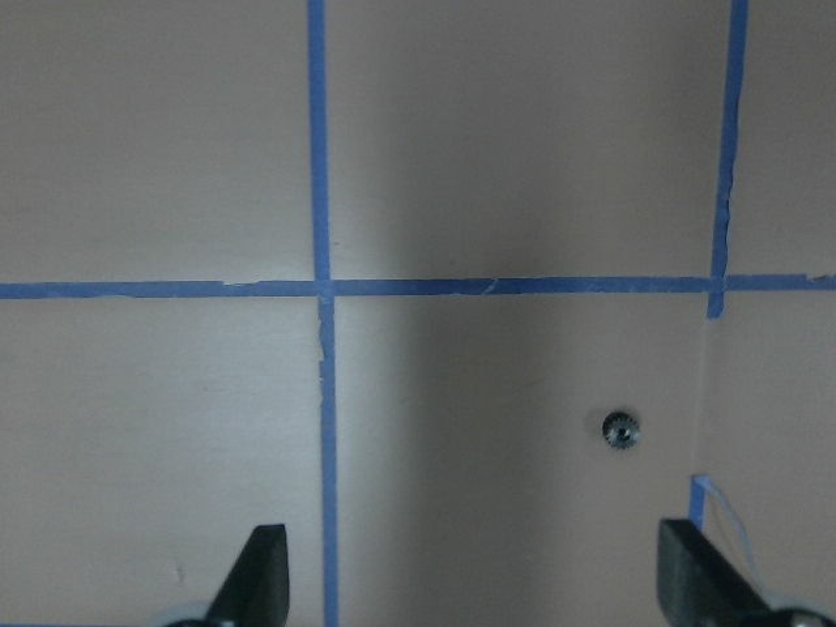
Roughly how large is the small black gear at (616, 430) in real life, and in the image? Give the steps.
Actual size ≈ 2.2 cm
Endpoints: (602, 430), (639, 430)
Size in pixels = 639 - 602 = 37 px
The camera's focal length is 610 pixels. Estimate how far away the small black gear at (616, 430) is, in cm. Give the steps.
Depth = focal length · actual size / size in pixels = 610 · 2.2 / 37 = 36.3 cm
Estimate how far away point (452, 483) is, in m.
0.398
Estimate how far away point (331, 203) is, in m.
0.369
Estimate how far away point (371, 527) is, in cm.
40.5
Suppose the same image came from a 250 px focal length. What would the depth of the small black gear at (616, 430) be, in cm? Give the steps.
Depth = focal length · actual size / size in pixels = 250 · 2.2 / 37 = 14.9 cm
